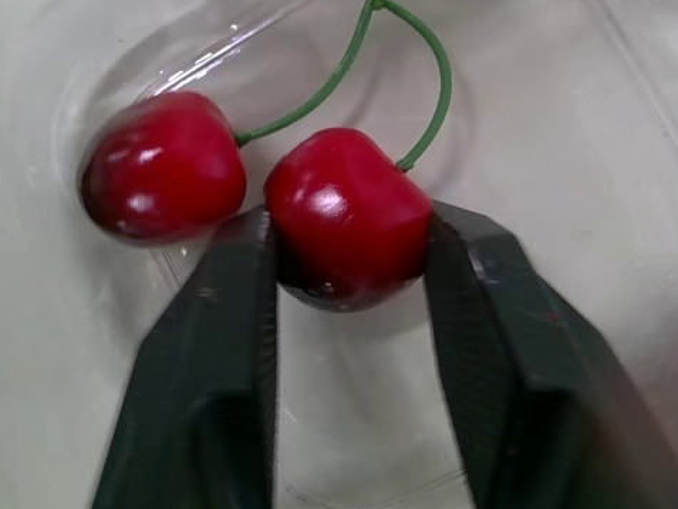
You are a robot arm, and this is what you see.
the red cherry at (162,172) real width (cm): 2.9
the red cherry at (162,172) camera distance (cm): 9.4
